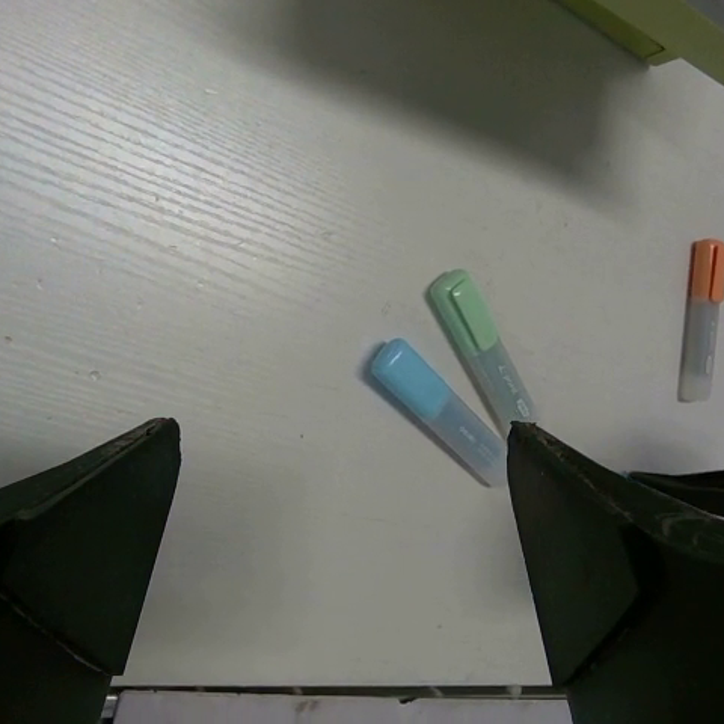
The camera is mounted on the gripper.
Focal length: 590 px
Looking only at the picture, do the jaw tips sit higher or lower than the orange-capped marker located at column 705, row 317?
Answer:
lower
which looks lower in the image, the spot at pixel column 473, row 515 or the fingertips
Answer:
the spot at pixel column 473, row 515
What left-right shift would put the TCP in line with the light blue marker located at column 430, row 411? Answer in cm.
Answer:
right: 4.1 centimetres
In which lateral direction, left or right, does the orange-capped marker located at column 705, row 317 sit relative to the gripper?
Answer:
right
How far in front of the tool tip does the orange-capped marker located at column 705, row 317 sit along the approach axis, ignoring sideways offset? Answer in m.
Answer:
0.218 metres
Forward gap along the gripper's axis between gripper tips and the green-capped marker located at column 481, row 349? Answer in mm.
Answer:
131 millimetres
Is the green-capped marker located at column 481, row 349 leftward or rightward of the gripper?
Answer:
right
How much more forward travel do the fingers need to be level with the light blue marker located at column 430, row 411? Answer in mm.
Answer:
97 millimetres
